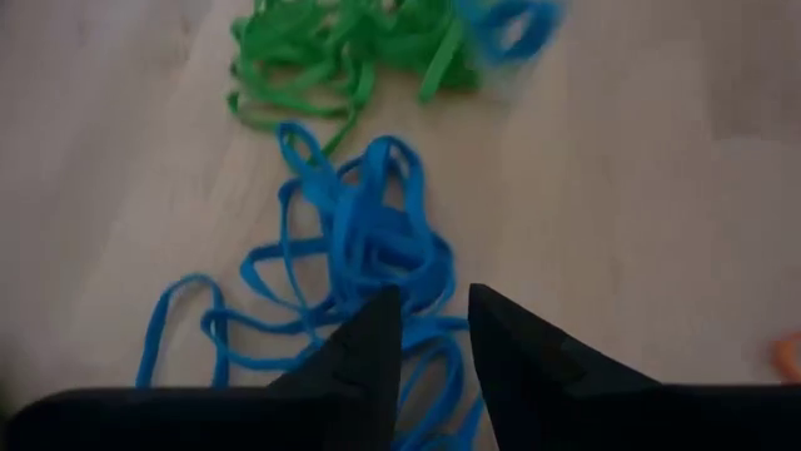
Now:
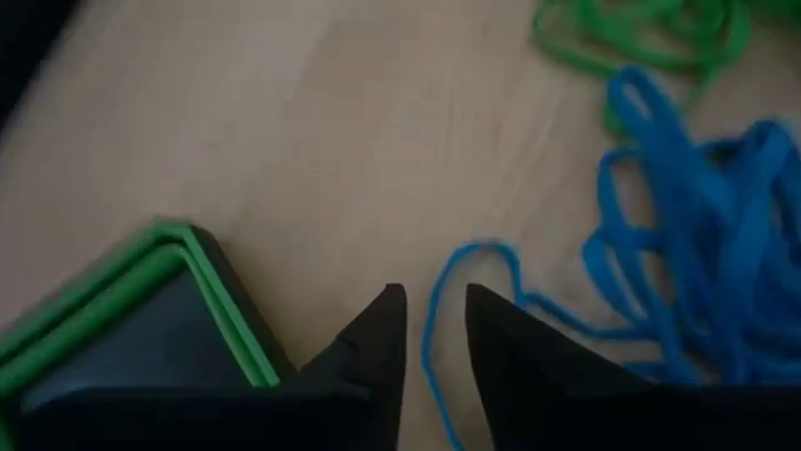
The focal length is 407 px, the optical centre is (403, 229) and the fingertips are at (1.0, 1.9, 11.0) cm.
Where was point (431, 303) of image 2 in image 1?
[148, 338]
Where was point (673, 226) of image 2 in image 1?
[327, 231]
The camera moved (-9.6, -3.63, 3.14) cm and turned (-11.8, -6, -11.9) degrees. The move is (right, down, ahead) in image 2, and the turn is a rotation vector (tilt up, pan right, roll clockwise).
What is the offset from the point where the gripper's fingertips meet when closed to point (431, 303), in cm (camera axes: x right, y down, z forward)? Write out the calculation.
Match in image 1: (148, 338)
Lens distortion: small
Without the rotation = (148, 338) rotated by (11.8, 6, 11.9) degrees = (201, 203)
Shift in x = 201 − 431 = -230 px
Pixels from centre = 201 − 403 = -202 px
Depth = (focal length × move right − pixels from centre × move ahead) / shift = (407 × (-9.6) − (-202) × 3.14) / (-230) = (-3907.2 − (-634.28)) / (-230) = -3272.92 / (-230) = 14.2 cm
Right of the camera = (x − centre x) × depth / focal length = (431 − 403) × 14.2 / 407 = 1.0 cm
Down from the camera = (y − centre y) × depth / focal length = (303 − 229) × 14.2 / 407 = 2.6 cm
From the fingertips = (right, down, depth) − fingertips = (1.0, 2.6, 14.2) − (1.0, 1.9, 11.0) = (0.0, 0.7, 3.2) cm
Is that point where the fingertips would close? no
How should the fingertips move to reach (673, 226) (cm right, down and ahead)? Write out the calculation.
Match in image 1: (327, 231)
Lens distortion: small
Without the rotation = (327, 231) rotated by (11.8, 6, 11.9) degrees = (379, 136)
Shift in x = 379 − 673 = -294 px
Pixels from centre = 379 − 403 = -24 px
Depth = (focal length × move right − pixels from centre × move ahead) / shift = (407 × (-9.6) − (-24) × 3.14) / (-294) = (-3907.2 − (-75.36)) / (-294) = -3831.84 / (-294) = 13.0 cm
Right of the camera ≈ 8.8 cm
Down from the camera ≈ -0.1 cm
From the fingertips = (right, down, depth) − fingertips = (8.8, -0.1, 13.0) − (1.0, 1.9, 11.0) = (7.8, -2.0, 2.0) cm
Is that point where the fingertips would close? no
